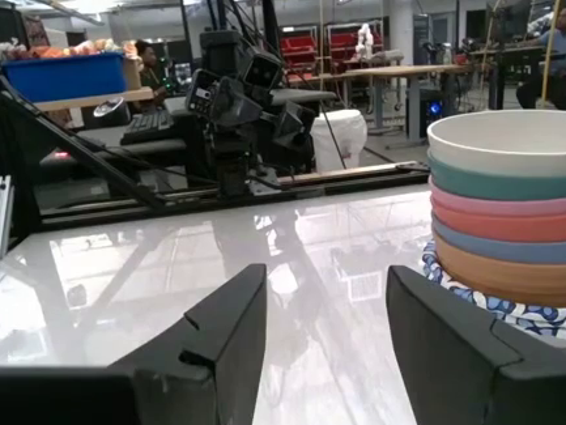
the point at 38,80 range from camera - 250.3 centimeters.
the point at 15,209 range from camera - 69.5 centimeters.
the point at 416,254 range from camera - 48.4 centimeters.
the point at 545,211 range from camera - 29.7 centimeters.
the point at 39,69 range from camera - 248.6 centimeters.
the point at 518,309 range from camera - 31.5 centimeters.
